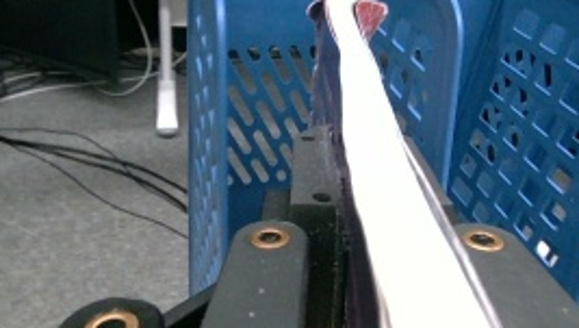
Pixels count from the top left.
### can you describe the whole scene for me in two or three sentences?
a dark gripper is holding something thin with a bright white edge, in front of blue plastic panels full of holes. to the left there's a grey floor with black cables running across it, plus a thin white post near the top.

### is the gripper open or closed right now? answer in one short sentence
it's closed around something thin with a white edge.

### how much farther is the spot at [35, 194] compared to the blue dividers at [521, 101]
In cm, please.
The spot at [35, 194] is 108.3 centimeters farther back.

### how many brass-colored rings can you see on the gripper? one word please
three

